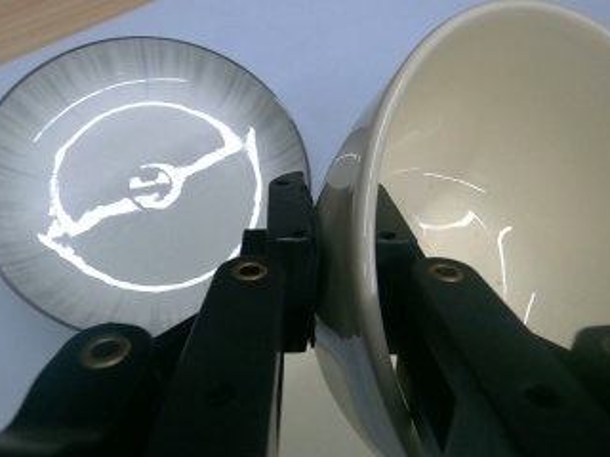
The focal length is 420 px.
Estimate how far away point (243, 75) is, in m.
0.261
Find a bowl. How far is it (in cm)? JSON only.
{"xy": [500, 191], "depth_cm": 17.2}
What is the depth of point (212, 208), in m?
0.259
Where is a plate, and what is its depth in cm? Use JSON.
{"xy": [132, 172], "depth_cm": 25.6}
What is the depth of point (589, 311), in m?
0.159
